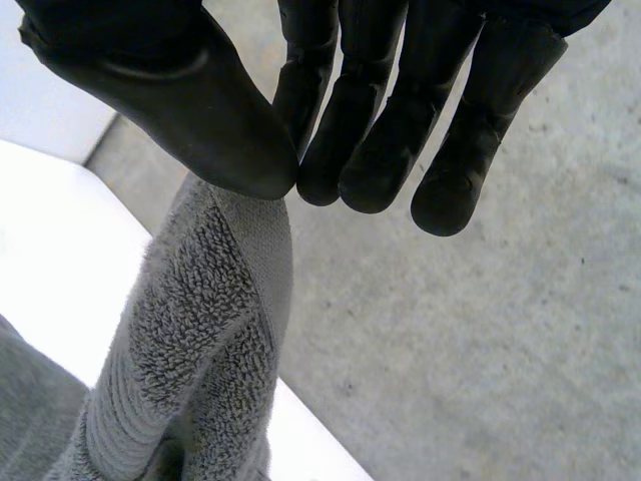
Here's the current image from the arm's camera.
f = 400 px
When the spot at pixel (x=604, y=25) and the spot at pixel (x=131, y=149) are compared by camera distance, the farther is the spot at pixel (x=131, y=149).
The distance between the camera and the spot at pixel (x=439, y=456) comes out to 57.7 cm.
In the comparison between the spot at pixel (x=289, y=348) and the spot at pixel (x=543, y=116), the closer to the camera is the spot at pixel (x=543, y=116).
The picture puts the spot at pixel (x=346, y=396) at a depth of 63.9 cm.
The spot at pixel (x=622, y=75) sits 54.8 cm from the camera.
